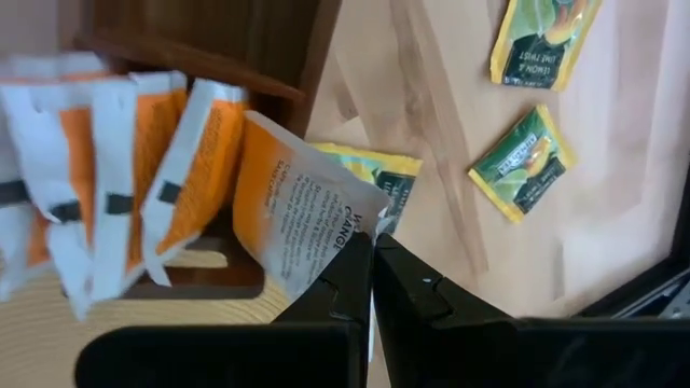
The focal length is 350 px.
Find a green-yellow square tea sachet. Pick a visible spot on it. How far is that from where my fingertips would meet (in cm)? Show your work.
Where the fingertips would meet: at (377, 252), depth ≈ 10.9 cm
Green-yellow square tea sachet: at (530, 157), depth ≈ 24.4 cm
Forward = object depth - fingertip depth = 24.4 - 10.9 = 13.5 cm
Right of the fingertips ≈ 12.0 cm
Down from the fingertips ≈ -4.3 cm
Distance = √(forward² + right² + down²) = √(13.5² + 12.0² + (-4.3)²) = 18.6 cm
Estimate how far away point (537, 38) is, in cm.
20.2
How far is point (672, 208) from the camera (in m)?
0.344
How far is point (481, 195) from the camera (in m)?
0.251
